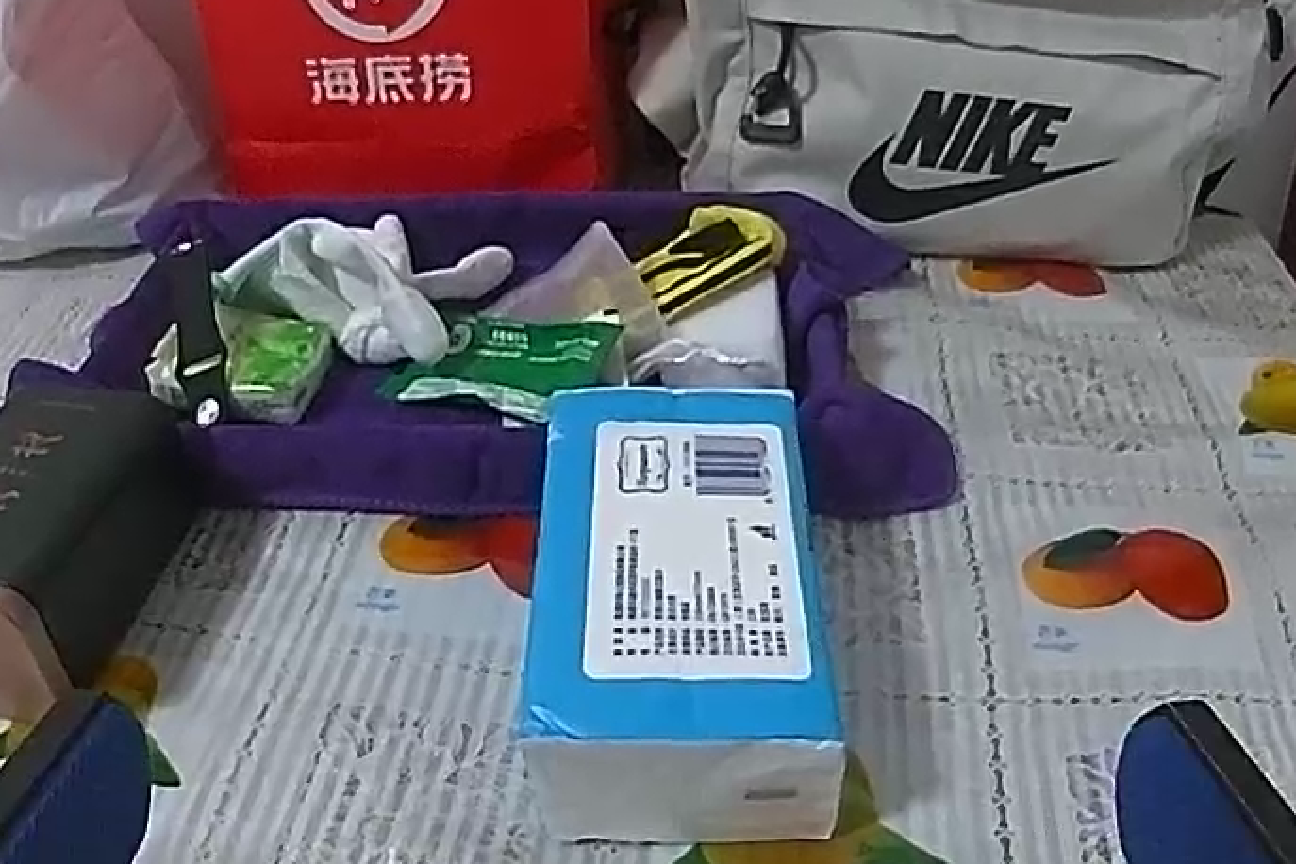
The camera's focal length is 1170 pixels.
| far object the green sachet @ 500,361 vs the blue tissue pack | The green sachet |
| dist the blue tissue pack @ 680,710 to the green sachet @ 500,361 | 23.1 centimeters |
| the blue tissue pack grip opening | 8.7 centimeters |
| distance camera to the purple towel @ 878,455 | 44.9 centimeters |
